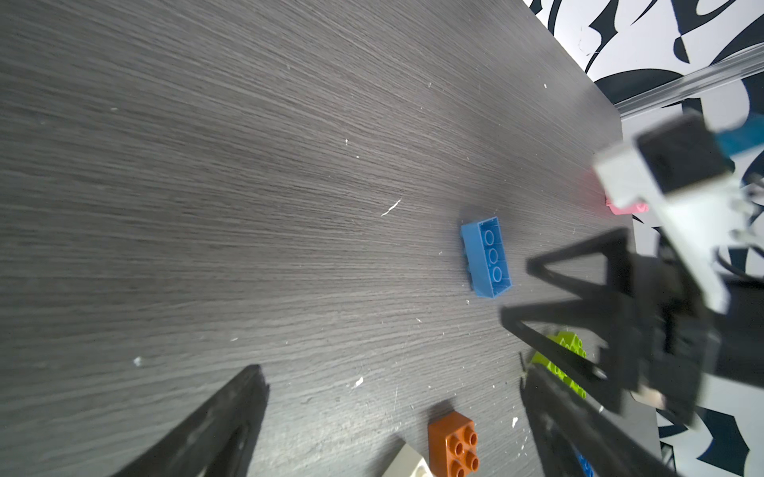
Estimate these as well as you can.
Does the blue brick near (481, 234) lie to the right of the claw here? Answer in JSON.
Answer:
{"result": true}
In the frame, is the orange brick near (455, 461) right or left of the jaws? Answer in JSON.
Answer:
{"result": "right"}
